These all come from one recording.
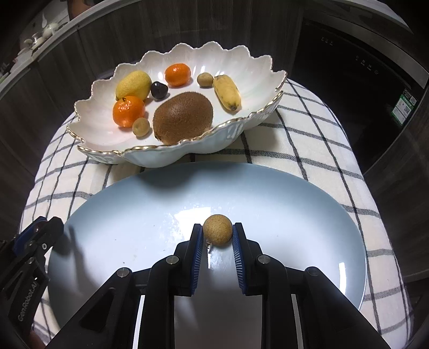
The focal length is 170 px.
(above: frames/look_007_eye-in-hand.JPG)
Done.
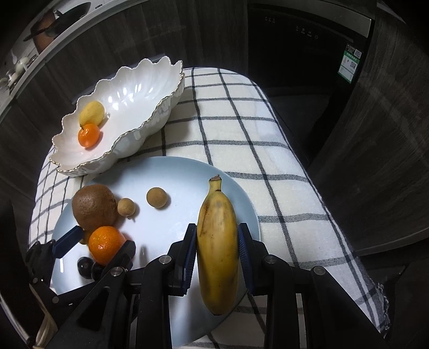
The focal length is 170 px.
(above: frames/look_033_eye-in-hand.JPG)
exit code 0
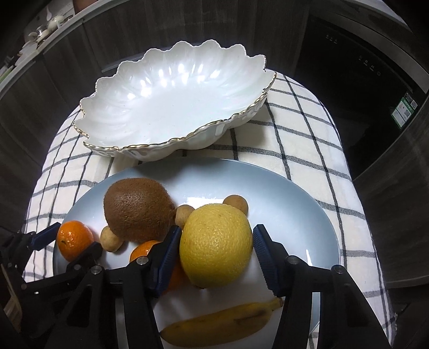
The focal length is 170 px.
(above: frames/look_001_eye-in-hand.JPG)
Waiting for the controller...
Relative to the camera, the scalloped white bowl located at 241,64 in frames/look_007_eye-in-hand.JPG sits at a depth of 21.8 cm.
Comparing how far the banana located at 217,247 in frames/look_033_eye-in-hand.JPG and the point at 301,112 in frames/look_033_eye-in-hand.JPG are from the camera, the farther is the point at 301,112 in frames/look_033_eye-in-hand.JPG.
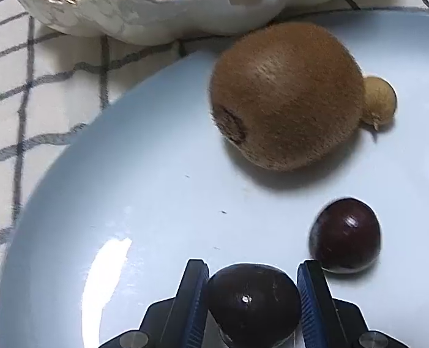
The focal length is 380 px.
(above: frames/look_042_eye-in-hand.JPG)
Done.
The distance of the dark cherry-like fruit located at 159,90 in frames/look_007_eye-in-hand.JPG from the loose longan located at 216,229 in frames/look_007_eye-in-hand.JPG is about 22.0 cm.
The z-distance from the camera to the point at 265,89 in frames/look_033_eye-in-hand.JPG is 81.6 cm.
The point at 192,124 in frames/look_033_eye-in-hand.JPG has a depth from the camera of 24.2 cm.
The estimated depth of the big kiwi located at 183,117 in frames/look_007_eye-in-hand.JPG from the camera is 13.7 cm.
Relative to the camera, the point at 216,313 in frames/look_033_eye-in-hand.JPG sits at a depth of 9.3 cm.
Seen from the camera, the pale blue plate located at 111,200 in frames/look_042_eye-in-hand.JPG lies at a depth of 15.8 cm.
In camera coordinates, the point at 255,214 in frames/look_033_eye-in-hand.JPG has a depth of 14.7 cm.
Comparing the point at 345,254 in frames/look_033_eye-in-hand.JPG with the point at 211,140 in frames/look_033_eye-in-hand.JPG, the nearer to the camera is the point at 345,254 in frames/look_033_eye-in-hand.JPG.
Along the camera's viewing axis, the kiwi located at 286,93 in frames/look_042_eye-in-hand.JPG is 12.5 cm out.
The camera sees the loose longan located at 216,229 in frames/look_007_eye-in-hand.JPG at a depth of 11.2 cm.
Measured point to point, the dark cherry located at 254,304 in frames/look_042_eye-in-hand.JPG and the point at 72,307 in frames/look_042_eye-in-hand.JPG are 7.7 cm apart.
